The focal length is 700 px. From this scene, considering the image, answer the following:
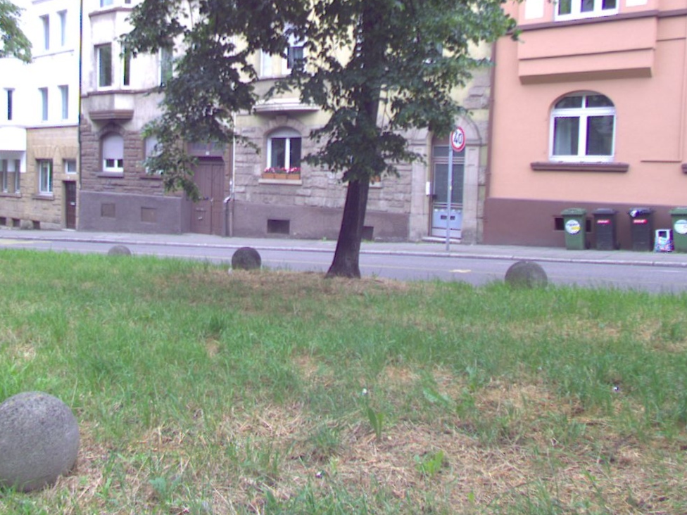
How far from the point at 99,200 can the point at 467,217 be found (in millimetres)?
15785

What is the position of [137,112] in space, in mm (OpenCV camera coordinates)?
(-7976, -5442, 26156)

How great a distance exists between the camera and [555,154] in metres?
18.2

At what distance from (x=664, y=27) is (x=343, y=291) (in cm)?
1214

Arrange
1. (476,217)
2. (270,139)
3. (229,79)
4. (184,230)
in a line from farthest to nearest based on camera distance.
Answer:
(184,230), (270,139), (476,217), (229,79)

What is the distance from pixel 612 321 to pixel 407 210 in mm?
13864

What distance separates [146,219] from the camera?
26172 mm

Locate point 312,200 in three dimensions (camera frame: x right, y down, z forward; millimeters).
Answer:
(-1006, -1730, 21877)

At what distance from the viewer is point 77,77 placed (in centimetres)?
2819

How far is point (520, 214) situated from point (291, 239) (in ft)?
23.6

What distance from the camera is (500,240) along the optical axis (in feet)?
60.8

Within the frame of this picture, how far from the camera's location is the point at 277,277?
30.6 feet

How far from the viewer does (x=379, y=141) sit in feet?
25.8

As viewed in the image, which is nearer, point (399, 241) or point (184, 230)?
point (399, 241)

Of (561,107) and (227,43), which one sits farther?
(561,107)

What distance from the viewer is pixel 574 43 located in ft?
55.9

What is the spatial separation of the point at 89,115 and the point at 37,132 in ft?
16.0

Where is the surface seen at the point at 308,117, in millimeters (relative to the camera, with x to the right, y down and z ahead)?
(-1114, -4251, 21723)

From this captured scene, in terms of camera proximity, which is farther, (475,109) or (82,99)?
(82,99)

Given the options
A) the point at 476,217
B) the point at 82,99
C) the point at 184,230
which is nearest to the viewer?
the point at 476,217

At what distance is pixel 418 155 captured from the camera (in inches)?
319

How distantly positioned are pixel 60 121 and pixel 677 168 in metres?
23.9

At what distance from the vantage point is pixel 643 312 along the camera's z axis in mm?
6895
